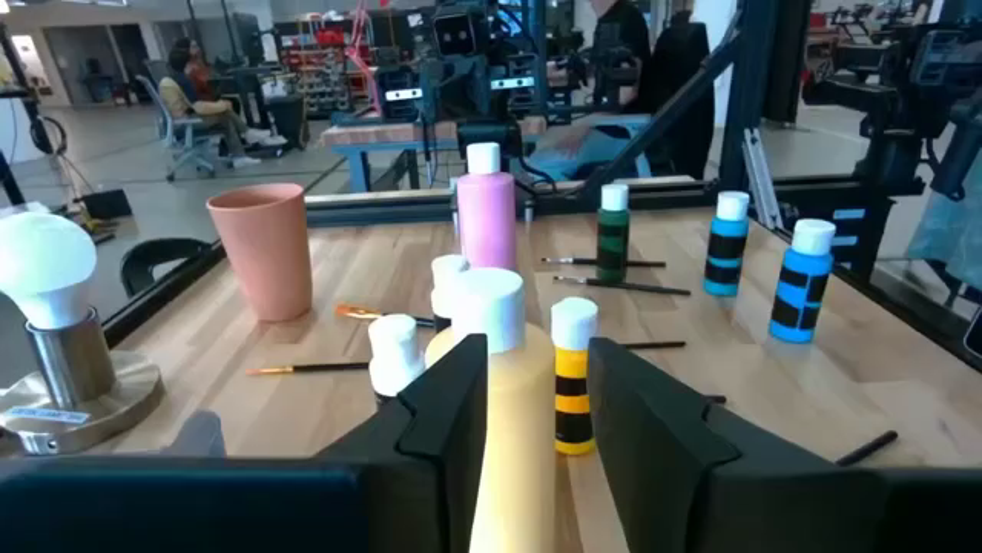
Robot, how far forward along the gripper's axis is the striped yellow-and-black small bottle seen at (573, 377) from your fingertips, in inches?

Approximately 6.1in

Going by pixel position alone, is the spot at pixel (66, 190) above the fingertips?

Yes

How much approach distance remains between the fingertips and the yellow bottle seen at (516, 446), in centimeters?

Approximately 5.0cm

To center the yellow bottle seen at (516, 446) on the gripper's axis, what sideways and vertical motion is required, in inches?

0.1in left and 2.4in down

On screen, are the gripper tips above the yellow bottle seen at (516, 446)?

Yes

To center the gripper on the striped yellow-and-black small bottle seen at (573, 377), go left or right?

Right

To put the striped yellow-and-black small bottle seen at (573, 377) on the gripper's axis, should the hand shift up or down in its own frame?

Down

